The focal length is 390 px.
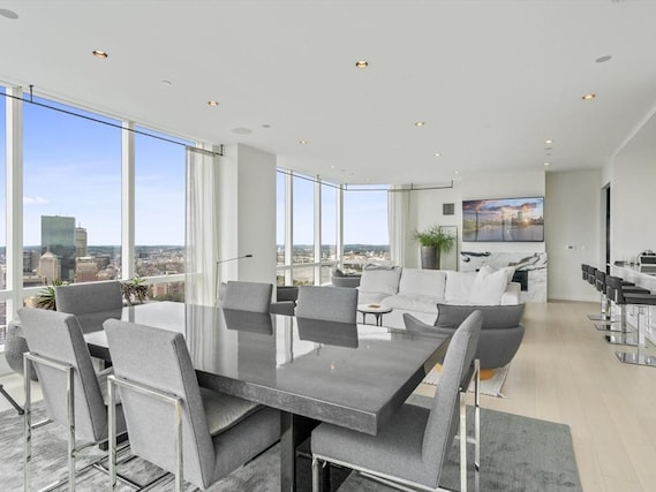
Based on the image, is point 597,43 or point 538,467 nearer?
point 538,467

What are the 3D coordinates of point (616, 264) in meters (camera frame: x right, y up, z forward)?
(4.52, -0.29, 6.00)

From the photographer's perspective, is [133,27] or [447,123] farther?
[447,123]

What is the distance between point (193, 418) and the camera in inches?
53.5

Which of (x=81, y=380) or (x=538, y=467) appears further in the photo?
(x=538, y=467)

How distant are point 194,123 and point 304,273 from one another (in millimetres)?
4545

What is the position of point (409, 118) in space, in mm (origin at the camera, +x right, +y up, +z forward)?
(1012, 1582, 4759)

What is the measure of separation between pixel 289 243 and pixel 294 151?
225 cm

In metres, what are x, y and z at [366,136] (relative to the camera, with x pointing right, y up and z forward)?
(0.56, 1.60, 5.64)

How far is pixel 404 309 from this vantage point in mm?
5181

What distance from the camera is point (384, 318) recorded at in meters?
5.17

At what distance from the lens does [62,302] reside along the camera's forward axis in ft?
9.09

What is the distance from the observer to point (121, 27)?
8.87ft

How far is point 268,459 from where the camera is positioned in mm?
2254

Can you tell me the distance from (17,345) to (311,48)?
328cm

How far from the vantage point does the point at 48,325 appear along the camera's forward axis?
1.74 m

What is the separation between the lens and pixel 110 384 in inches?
63.3

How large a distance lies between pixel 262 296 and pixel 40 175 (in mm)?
3050

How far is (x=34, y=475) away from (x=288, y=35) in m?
3.17

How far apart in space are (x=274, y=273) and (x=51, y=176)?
363 cm

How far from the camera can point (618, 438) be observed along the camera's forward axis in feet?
8.29

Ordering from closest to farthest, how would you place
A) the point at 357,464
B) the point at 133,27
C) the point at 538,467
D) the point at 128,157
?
the point at 357,464 < the point at 538,467 < the point at 133,27 < the point at 128,157

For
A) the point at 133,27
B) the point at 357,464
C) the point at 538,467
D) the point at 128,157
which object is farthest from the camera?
the point at 128,157
